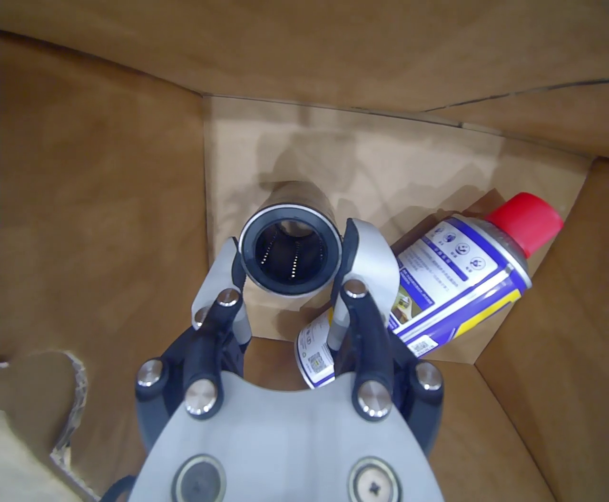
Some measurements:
1. Quick check: how far is the metal cylinder seen at (290, 284) from the surface at (113, 272) in mm? Roughly is fine.
Approximately 81mm
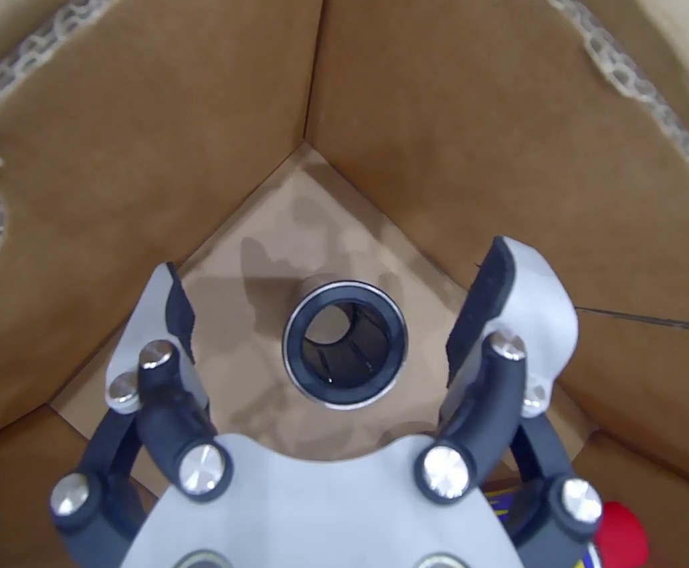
2. Quick check: how far is the surface at (542, 8) from the surface at (233, 279) in mm? Roughly is fine.
Approximately 178mm
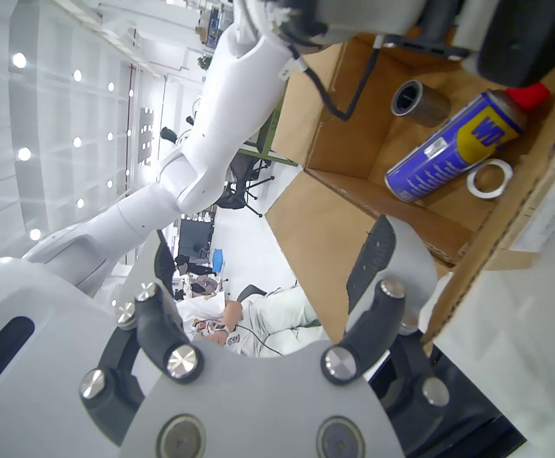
3. Quick check: how far is the metal cylinder seen at (427, 105) from the surface at (52, 142) in mm? Roughly is fine.
Approximately 5759mm
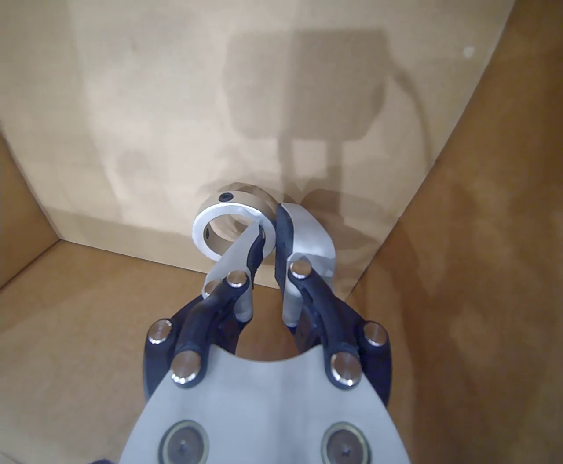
4. Quick check: how far is the surface at (190, 208) from the surface at (292, 38) in mm? Roughly is fine.
Approximately 115mm
